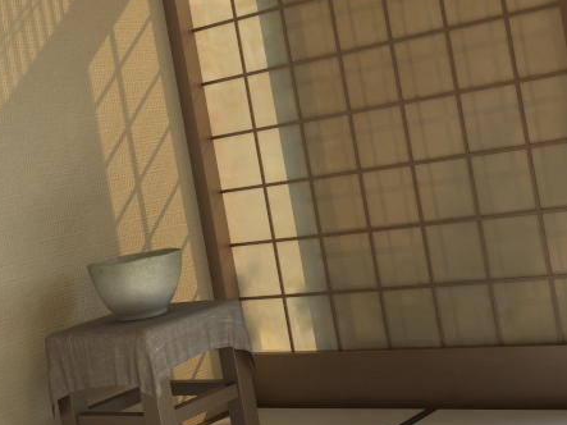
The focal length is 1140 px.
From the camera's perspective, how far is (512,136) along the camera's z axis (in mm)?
4314

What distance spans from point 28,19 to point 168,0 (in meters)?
0.81

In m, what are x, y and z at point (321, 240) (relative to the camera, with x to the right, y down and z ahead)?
(0.17, 0.12, 4.91)

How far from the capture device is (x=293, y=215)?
4984 mm

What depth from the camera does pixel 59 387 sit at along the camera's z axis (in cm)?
419

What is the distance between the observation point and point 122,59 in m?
4.89

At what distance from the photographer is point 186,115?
5146mm

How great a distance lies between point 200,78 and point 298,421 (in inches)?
63.0

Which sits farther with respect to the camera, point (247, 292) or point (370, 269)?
point (247, 292)

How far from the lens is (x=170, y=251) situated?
4367 mm

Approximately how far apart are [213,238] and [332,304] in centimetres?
64

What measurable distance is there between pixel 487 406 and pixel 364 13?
1.64 metres

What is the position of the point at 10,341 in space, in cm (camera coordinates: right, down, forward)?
(-102, 48, 428)

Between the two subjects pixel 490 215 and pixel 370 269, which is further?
pixel 370 269

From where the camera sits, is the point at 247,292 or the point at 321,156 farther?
the point at 247,292

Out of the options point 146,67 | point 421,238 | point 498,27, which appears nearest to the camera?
point 498,27

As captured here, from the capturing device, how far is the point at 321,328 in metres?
4.99

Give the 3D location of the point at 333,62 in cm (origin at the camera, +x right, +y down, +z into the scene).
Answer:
(21, -63, 474)

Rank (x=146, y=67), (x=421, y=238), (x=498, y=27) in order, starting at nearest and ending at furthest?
(x=498, y=27), (x=421, y=238), (x=146, y=67)

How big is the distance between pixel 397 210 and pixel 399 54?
2.10 ft

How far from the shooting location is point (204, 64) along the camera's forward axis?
5158mm

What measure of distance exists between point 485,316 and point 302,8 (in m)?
1.49

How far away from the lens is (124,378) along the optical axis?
4.00m
